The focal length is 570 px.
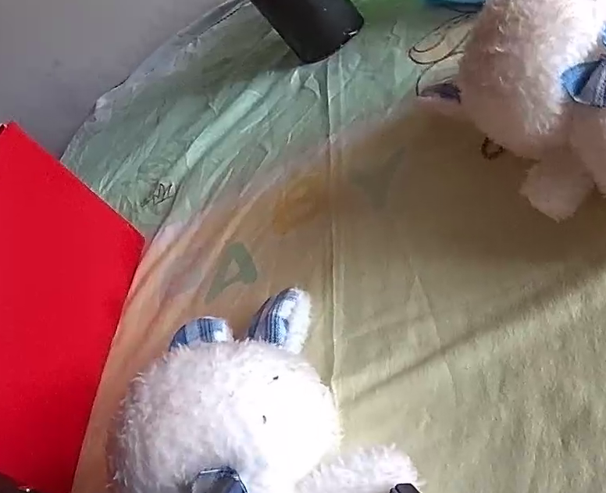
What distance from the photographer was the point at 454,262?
8.94 inches

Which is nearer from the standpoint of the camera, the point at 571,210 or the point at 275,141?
the point at 571,210

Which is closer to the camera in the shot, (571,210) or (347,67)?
(571,210)

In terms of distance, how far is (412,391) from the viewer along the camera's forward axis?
20.1 cm

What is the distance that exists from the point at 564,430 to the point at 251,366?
0.10m

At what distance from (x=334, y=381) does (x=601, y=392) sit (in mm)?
104

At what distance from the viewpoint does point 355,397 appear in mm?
213

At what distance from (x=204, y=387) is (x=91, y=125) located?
2.130ft

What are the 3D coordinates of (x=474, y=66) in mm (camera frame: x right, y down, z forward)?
(61, -68, 201)

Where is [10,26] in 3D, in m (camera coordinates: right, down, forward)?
(-0.422, -0.339, 0.739)

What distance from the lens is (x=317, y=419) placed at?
5.76 inches

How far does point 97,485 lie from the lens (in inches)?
10.67

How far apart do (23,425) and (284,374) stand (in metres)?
0.20

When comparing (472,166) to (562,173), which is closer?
(562,173)

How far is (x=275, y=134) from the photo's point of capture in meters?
0.39

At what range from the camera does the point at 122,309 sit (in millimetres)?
365

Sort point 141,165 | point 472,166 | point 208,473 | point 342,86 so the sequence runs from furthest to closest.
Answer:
point 141,165, point 342,86, point 472,166, point 208,473

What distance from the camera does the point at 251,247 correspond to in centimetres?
32.0

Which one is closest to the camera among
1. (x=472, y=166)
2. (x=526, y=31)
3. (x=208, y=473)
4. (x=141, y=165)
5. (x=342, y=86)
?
(x=208, y=473)

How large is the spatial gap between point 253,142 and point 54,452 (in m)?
0.24

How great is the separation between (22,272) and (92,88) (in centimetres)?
59.1

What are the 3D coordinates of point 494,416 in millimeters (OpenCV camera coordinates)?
(62, 53, 176)

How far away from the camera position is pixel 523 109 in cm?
19.0
